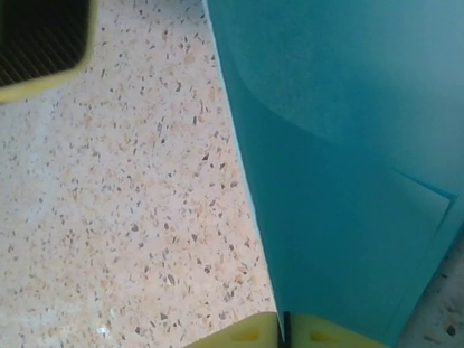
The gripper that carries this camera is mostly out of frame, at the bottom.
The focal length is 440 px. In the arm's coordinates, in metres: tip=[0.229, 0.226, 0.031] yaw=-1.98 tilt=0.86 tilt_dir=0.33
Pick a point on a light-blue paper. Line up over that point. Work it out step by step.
Light-blue paper: pixel (386, 33)
Spot straight below the gripper: (344, 319)
Offset right in the image ≈ 0.016 m
Offset up in the image ≈ 0.072 m
Image right, in the arm's axes = (cos(yaw), sin(yaw)) = (cos(-1.98), sin(-1.98)) = (-0.398, -0.917)
Image up, in the arm's axes = (-sin(yaw), cos(yaw)) = (0.917, -0.398)
Move = offset right × image right + offset up × image up = 0.016 × (-0.398, -0.917) + 0.072 × (0.917, -0.398) = (0.060, -0.043) m
Target = tip + move = (0.229, 0.226) + (0.060, -0.043) = (0.289, 0.183) m
Length of the move = √(0.060² + (-0.043)²) = 0.074 m
Already lined up (within 0.02 m)? 0.074 ≥ 0.02, so no
